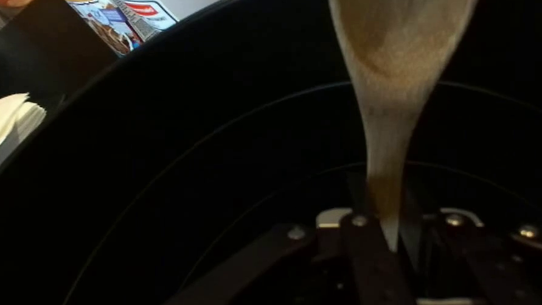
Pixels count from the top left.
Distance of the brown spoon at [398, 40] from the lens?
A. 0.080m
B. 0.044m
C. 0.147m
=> C.
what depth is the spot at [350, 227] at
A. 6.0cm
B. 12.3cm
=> B.
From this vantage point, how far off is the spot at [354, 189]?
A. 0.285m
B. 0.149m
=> B.
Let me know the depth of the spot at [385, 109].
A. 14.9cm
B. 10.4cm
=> A.
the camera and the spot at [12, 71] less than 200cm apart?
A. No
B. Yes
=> B.
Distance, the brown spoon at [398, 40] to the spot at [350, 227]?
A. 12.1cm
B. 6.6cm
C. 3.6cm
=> B.
